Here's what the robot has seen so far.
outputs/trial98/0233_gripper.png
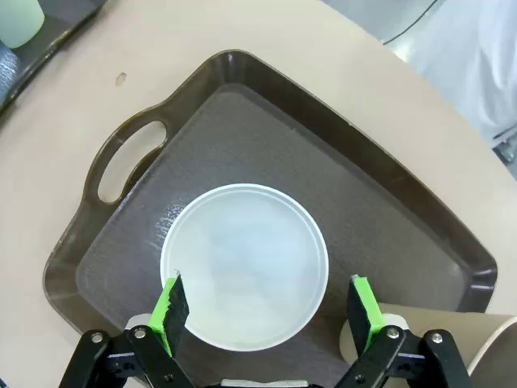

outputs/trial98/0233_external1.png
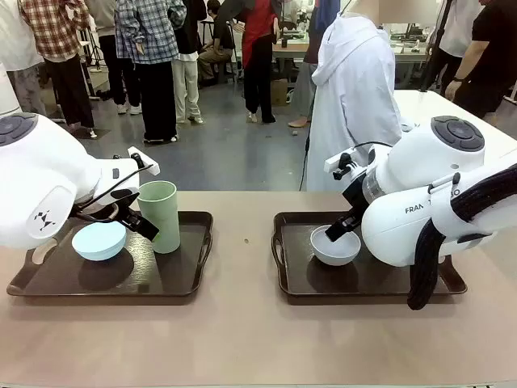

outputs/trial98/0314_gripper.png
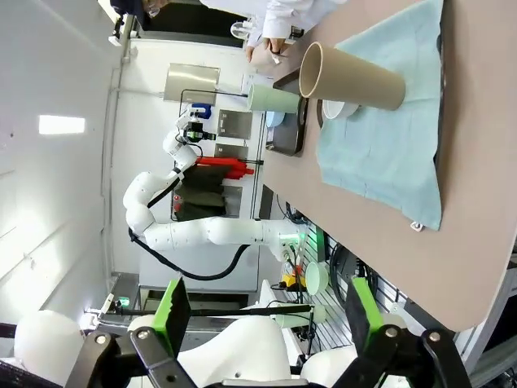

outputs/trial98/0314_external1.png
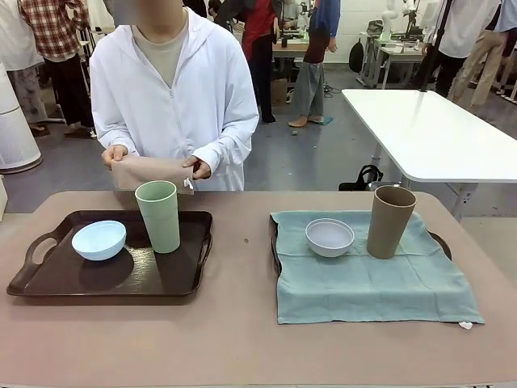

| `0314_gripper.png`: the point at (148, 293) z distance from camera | 459 cm. |
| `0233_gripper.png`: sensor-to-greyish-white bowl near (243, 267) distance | 21 cm. |
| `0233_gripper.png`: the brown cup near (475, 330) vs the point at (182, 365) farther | The point at (182, 365). |
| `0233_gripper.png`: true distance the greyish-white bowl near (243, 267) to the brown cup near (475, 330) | 16 cm. |
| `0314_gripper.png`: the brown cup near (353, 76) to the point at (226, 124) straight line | 413 cm. |
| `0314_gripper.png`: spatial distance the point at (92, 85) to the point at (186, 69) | 149 cm. |
